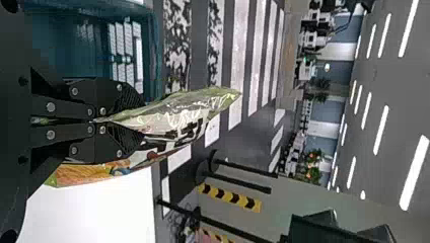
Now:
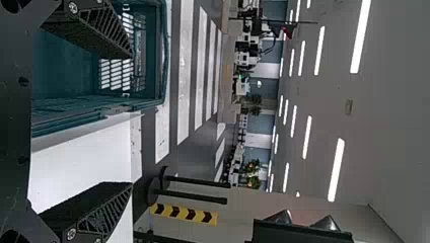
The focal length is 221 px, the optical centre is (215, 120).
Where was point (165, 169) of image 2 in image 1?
[215, 153]
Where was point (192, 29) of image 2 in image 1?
[248, 12]
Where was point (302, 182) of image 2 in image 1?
[370, 181]
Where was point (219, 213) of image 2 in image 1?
[263, 201]
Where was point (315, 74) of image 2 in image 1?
[400, 56]
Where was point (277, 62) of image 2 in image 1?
[353, 41]
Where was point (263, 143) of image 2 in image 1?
[328, 132]
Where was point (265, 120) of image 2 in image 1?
[332, 108]
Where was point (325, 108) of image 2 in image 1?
[407, 98]
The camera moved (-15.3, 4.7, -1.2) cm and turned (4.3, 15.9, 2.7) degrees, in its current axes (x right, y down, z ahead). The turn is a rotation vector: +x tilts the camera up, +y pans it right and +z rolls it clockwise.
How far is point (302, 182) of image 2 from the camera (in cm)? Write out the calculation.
In image 1: (370, 181)
Lens distortion: small
Without the rotation = (370, 181) rotated by (-4.3, -15.9, -2.7) degrees = (296, 184)
Shift in x = 296 − 302 = -6 px, too small to triangulate
Depth ≈ 626.8 cm
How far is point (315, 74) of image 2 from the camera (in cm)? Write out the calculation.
In image 1: (400, 56)
Lens distortion: small
Without the rotation = (400, 56) rotated by (-4.3, -15.9, -2.7) degrees = (309, 76)
Shift in x = 309 − 315 = -6 px, too small to triangulate
Depth ≈ 597.8 cm
